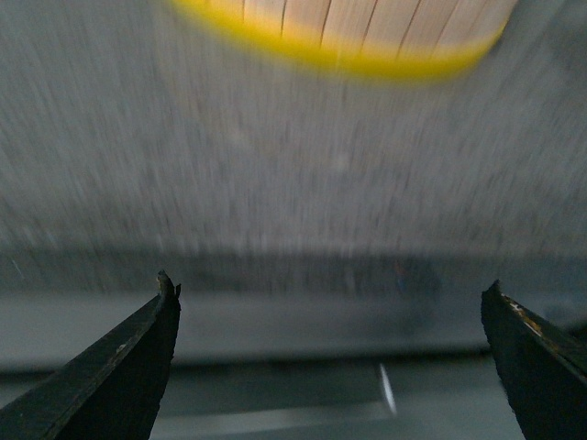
> Which lies at a shorter distance from the camera: the surface at (416, 281) or the basket at (358, 38)?
Should be the surface at (416, 281).
> How much more remote from the camera is the surface at (284, 117) than the surface at (125, 364)?
Roughly 11.7 cm farther from the camera.
> Which is at less depth: the surface at (435, 217) or the surface at (305, 247)?
The surface at (305, 247) is closer.
> How far away from the viewer does the surface at (257, 244) sit?
Maybe 13.8 cm.
> Give the 3D distance separating the surface at (348, 218) and the basket at (358, 38).
Approximately 9.0 cm.
> Distance of the surface at (348, 218) from the lens?
It's 15.3 cm away.
> Can you estimate how far the surface at (284, 117) is from the surface at (305, 247)?
Around 8.1 cm.
